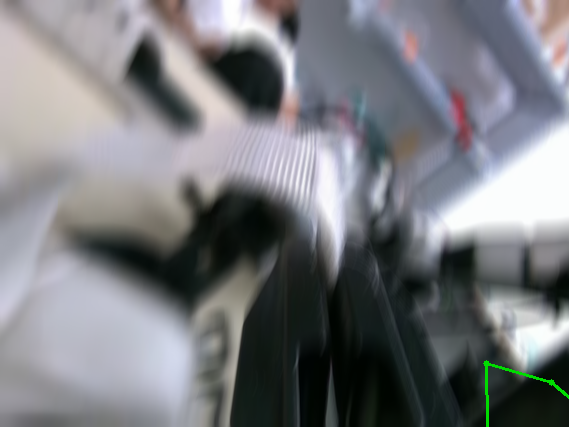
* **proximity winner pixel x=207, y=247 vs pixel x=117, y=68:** pixel x=207, y=247
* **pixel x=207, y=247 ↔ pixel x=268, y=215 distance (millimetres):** 39
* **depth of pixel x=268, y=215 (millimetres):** 201
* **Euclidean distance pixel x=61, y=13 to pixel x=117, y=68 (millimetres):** 57
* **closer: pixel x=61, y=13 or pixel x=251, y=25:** pixel x=61, y=13
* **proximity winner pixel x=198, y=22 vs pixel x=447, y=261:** pixel x=447, y=261
